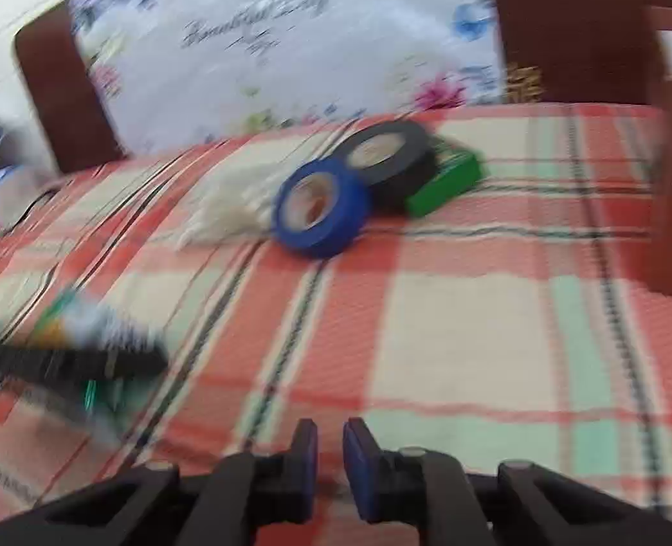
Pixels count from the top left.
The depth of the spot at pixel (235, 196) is 0.305 metres.
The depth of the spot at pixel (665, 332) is 0.166 metres.
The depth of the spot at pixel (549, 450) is 0.140 metres.
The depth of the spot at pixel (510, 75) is 0.401 metres.
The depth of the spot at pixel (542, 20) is 0.361 metres.
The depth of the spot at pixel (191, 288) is 0.270 metres.
